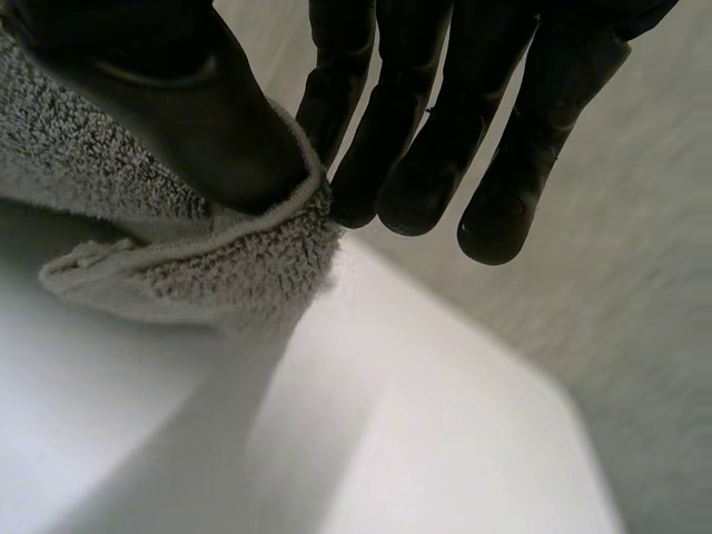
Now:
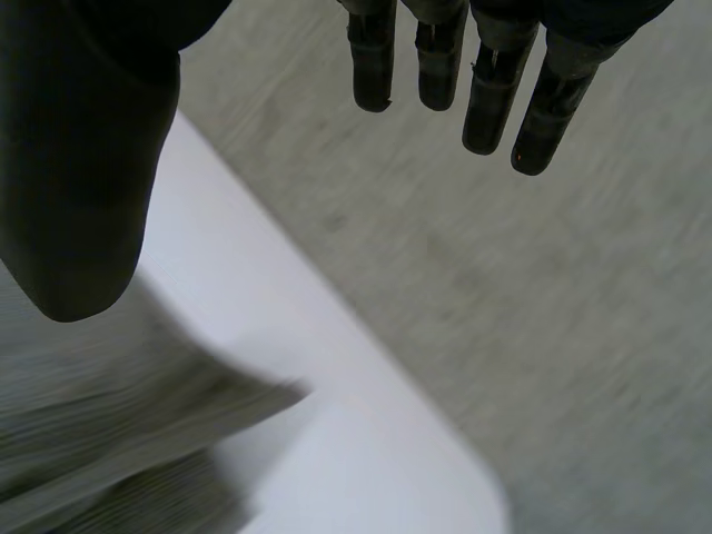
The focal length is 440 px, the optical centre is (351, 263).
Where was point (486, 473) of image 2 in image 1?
[546, 380]
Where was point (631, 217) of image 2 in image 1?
[629, 113]
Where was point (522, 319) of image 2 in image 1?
[548, 232]
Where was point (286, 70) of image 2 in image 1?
[277, 56]
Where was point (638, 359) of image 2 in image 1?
[662, 242]
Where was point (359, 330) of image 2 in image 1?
[402, 280]
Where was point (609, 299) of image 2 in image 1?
[624, 194]
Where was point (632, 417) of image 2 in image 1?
[668, 296]
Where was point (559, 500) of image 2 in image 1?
[617, 387]
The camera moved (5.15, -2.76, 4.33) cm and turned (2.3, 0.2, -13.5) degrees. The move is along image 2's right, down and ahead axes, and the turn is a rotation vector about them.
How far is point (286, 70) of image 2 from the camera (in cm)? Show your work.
In image 1: (277, 56)
Lens distortion: small
Without the rotation = (277, 56) rotated by (-2.3, -0.2, 13.5) degrees = (324, 66)
Parallax in x = 324 - 286 = 38 px
Pixels from centre = 324 - 351 = -27 px
Depth = (focal length * move right - pixels from centre * move ahead) / parallax = (440 * 5.15 - (-27) * 4.33) / 38 = (2266 - (-116.91)) / 38 = 2382.91 / 38 = 62.7 cm
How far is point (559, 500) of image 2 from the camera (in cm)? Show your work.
In image 1: (617, 387)
Lens distortion: small
Without the rotation = (617, 387) rotated by (-2.3, -0.2, 13.5) degrees = (580, 465)
Parallax in y = 465 - 500 = -35 px
Pixels from centre = 465 - 263 = 202 px
Depth = (focal length * move down - pixels from centre * move ahead) / parallax = (440 * (-2.76) - 202 * 4.33) / (-35) = (-1214.4 - 874.66) / (-35) = -2089.06 / (-35) = 59.7 cm
